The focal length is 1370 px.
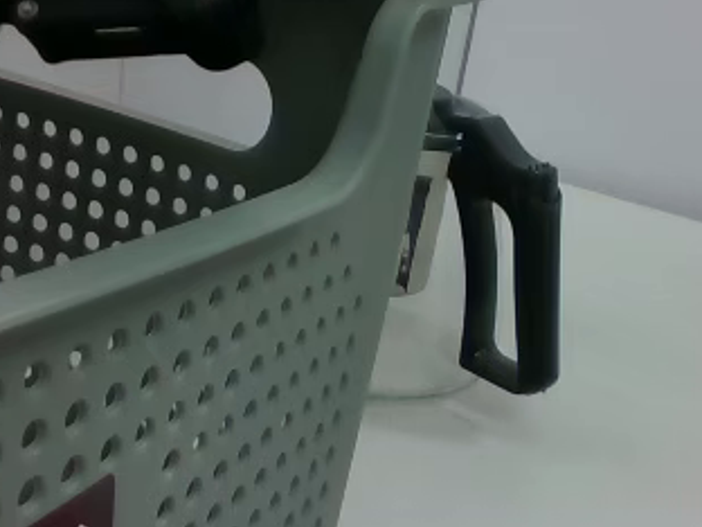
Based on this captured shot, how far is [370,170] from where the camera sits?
0.941 feet

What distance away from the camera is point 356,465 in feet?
1.691

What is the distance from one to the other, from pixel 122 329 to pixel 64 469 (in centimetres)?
2.5

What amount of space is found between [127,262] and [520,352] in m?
0.349

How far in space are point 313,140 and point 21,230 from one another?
0.112 m

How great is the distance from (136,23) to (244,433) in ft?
0.337

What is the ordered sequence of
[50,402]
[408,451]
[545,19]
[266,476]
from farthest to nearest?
[545,19] → [408,451] → [266,476] → [50,402]

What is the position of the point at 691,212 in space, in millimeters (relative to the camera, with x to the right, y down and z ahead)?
(237, -35, 957)

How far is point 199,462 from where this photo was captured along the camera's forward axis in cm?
26.9

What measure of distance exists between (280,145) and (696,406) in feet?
1.020

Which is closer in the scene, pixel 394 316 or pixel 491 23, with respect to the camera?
pixel 394 316

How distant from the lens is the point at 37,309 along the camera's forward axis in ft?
0.643

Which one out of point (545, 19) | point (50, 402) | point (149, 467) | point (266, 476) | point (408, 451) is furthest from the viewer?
point (545, 19)

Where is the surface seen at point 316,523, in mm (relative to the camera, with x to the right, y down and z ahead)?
(-9, 67, 350)

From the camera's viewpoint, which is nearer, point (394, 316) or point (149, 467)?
point (149, 467)

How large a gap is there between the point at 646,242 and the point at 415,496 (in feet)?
1.359

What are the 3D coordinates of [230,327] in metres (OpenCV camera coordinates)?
(-0.023, 0.012, 0.264)

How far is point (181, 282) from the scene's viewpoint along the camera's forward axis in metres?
0.236

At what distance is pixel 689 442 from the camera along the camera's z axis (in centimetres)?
58.6

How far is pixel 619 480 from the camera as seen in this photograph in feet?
1.769

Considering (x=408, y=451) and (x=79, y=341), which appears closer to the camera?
(x=79, y=341)

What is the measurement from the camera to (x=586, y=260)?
0.809 metres

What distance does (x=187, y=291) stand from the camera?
244mm
